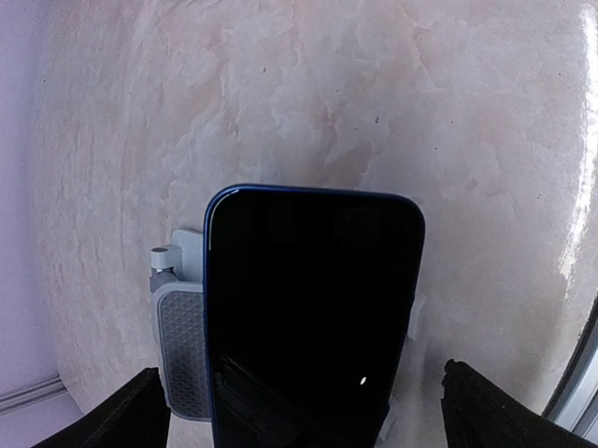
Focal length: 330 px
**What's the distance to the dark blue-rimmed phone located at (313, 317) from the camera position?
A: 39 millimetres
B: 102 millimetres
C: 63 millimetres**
B

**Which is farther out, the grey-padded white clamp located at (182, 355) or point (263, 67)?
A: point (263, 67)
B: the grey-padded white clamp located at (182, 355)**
A

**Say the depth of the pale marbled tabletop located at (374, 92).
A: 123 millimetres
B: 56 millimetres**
A

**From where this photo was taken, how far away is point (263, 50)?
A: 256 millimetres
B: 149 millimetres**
B

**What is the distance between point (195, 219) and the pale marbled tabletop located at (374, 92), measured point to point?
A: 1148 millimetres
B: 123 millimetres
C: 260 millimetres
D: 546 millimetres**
B

